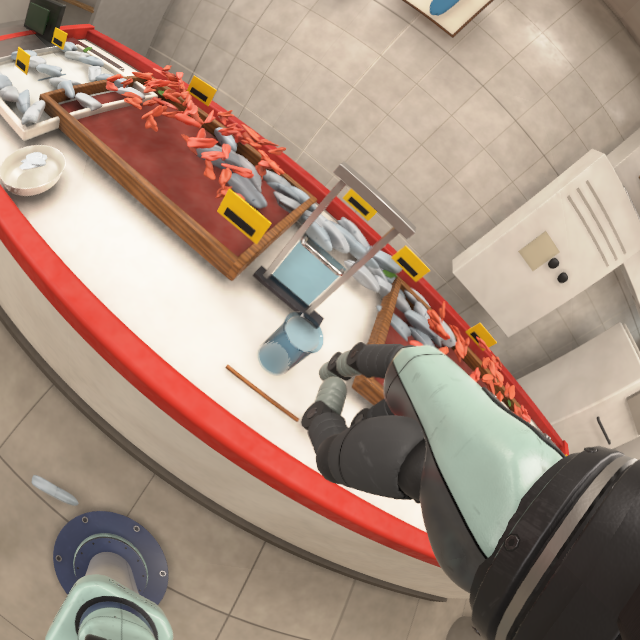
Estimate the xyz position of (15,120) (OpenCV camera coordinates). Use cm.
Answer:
(-88.2, -57.8, 49.3)

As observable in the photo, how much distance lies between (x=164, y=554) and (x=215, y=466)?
0.729 meters

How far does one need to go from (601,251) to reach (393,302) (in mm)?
1642

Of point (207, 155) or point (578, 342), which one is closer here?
point (207, 155)

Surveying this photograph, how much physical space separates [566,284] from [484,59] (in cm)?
154.1

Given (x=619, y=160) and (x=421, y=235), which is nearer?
(x=619, y=160)

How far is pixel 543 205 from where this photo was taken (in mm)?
1483

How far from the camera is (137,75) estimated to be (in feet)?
2.259

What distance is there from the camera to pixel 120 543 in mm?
809

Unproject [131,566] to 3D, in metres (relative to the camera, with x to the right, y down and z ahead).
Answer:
(-0.687, 0.898, 0.781)

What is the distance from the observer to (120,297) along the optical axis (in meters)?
0.586

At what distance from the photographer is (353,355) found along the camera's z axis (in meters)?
0.181

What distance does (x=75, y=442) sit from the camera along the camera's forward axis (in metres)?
0.995

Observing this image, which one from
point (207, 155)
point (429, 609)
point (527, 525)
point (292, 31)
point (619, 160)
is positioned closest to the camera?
point (527, 525)

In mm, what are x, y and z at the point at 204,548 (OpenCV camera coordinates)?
(-500, 989, 1083)

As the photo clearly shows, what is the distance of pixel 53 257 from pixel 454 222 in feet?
7.433

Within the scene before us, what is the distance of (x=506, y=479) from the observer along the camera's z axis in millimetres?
59

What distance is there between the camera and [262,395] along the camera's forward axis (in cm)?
67.3

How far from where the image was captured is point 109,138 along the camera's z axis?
2.347 feet

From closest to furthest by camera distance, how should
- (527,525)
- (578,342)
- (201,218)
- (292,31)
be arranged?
(527,525) < (201,218) < (292,31) < (578,342)

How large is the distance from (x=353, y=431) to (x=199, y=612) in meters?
1.526

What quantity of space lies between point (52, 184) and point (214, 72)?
82.75 inches

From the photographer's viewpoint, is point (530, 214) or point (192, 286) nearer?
point (192, 286)
